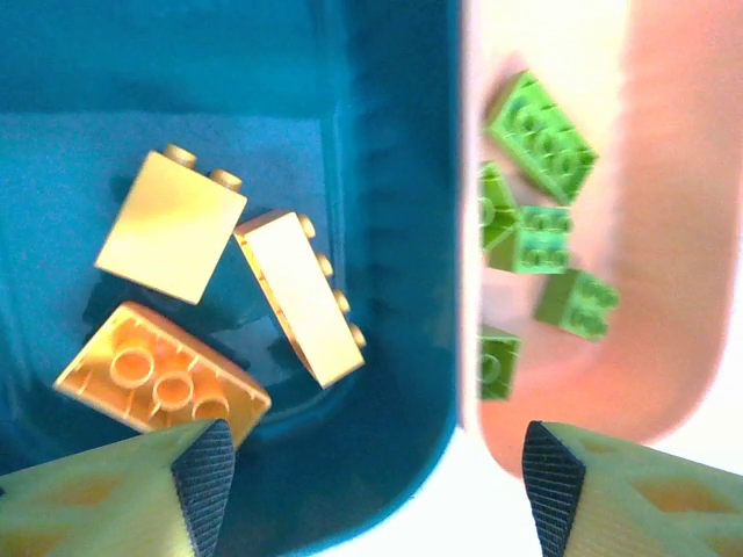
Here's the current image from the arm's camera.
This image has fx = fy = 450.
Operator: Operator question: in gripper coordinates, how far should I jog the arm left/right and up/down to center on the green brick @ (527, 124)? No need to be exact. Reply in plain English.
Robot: The alignment correction needed for the green brick @ (527, 124) in the gripper's own frame is 7 cm to the right and 4 cm up.
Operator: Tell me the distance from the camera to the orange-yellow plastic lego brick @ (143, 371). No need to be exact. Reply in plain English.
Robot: 15 cm or so.
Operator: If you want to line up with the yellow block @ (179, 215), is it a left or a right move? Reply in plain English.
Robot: For the yellow block @ (179, 215), it's left.
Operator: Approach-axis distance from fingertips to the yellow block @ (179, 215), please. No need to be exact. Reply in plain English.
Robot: About 7 cm.
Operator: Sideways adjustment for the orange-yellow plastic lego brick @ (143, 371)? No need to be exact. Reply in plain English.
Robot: Maybe 8 cm to the left.
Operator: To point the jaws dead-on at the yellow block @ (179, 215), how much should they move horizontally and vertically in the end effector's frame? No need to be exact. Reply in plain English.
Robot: The gripper should go 6 cm to the left and 3 cm up.
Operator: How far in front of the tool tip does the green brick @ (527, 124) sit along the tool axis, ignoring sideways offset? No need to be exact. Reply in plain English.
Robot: Something like 16 cm.
